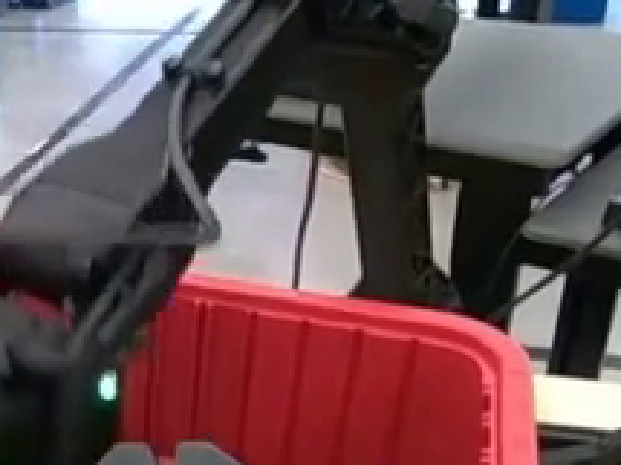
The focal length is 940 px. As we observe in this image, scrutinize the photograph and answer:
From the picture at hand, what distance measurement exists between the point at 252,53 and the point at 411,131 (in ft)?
0.558

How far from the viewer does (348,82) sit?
543 millimetres

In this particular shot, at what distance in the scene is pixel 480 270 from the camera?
120.1 centimetres

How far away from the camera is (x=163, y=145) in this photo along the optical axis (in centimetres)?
41.1

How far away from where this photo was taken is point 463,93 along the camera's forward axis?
132.2 cm

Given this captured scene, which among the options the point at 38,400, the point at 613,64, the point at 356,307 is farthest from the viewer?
the point at 613,64

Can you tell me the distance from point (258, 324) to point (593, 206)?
0.658 meters

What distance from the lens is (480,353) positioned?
22.68 inches

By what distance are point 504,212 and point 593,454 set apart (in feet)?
1.384

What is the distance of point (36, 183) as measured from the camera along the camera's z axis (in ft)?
1.326

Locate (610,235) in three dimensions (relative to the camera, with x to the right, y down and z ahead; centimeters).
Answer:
(31.1, 0.7, 111.7)

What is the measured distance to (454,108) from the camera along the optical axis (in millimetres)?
1267

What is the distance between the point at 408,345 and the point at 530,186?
569 mm

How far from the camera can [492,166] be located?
1.143m

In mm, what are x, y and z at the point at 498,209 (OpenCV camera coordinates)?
(205, -24, 1164)

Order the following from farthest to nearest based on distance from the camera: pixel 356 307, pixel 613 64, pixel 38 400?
pixel 613 64 → pixel 356 307 → pixel 38 400

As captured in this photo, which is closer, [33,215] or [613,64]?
[33,215]

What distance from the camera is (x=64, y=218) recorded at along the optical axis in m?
0.385

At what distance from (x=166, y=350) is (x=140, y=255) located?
270 mm

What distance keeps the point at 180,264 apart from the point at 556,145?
0.827 meters

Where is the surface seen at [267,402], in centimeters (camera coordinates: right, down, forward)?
(-3.0, 11.5, 63.9)

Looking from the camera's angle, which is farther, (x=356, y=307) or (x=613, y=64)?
(x=613, y=64)
